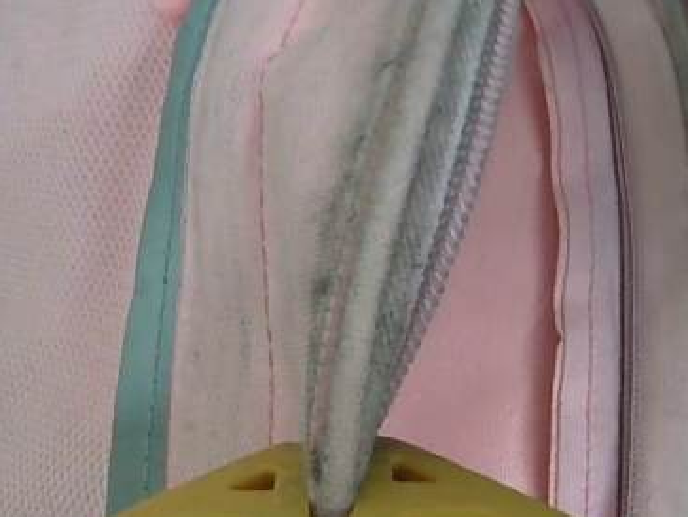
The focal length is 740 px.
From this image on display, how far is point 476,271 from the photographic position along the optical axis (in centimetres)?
16.2

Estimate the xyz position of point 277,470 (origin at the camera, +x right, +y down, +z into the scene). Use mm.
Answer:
(-7, 23, 84)

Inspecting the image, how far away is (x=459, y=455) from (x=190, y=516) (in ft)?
0.309

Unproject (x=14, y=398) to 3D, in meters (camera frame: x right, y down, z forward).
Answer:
(-0.075, 0.032, 0.167)

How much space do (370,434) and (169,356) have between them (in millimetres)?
82

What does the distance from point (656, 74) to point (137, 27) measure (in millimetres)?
120

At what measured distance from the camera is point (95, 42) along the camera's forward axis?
172 mm

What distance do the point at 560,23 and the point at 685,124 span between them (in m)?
0.036

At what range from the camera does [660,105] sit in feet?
0.541

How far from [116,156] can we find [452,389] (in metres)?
0.090

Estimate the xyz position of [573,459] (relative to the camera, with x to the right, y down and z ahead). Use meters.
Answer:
(0.047, 0.041, 0.155)

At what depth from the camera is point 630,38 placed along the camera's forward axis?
167mm

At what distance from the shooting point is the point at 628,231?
160 mm

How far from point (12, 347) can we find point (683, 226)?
0.152 meters

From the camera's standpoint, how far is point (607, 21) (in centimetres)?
16.7

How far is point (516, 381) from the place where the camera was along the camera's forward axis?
160 mm

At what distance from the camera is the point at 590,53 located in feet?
0.540

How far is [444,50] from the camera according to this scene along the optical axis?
87mm
